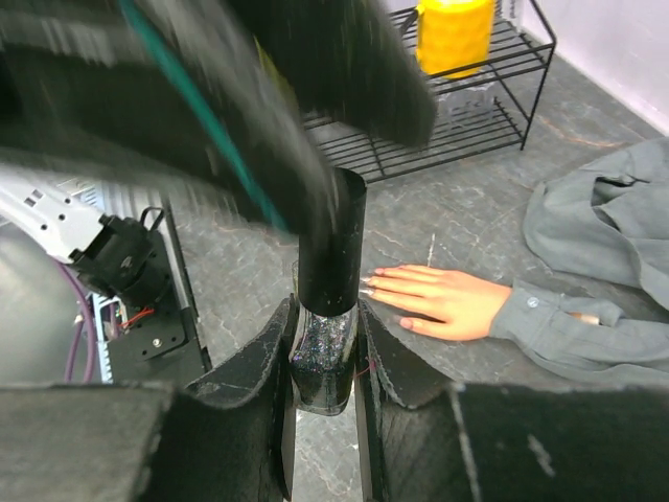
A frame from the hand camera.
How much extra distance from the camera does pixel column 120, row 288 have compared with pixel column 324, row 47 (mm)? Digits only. 380
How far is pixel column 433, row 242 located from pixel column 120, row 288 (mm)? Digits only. 393
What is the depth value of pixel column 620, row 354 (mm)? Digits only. 406
